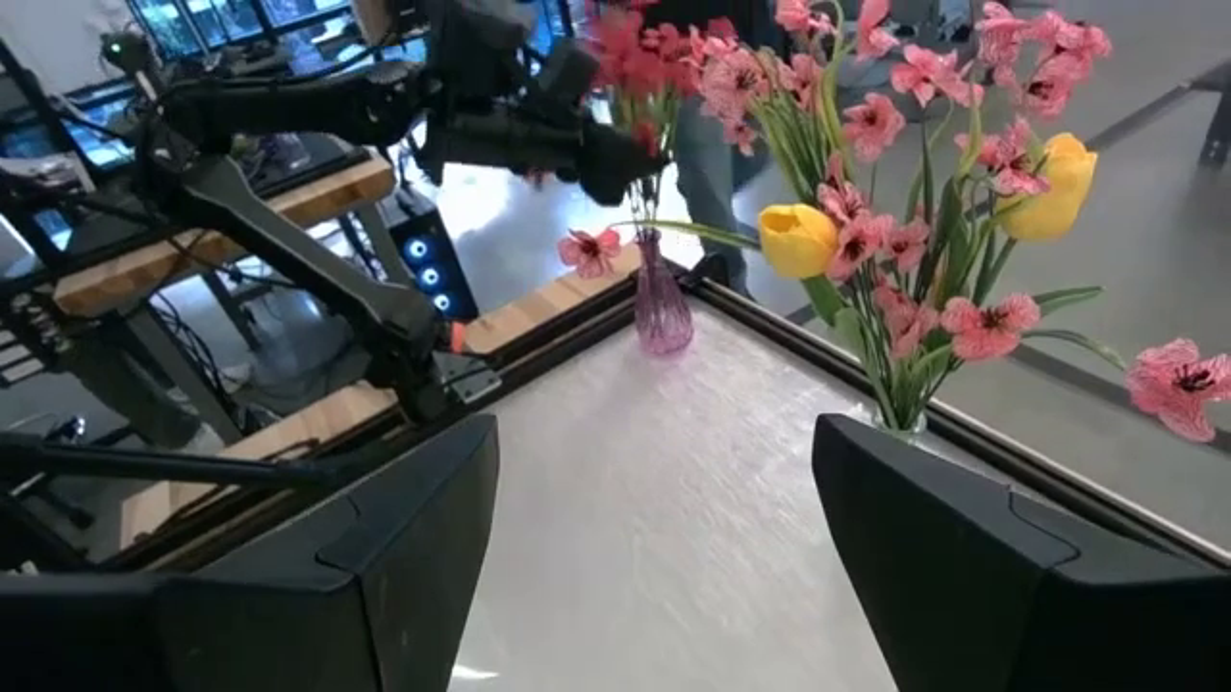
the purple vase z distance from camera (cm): 75.9
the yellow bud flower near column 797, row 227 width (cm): 3.5
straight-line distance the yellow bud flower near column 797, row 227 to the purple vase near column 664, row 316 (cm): 48.2
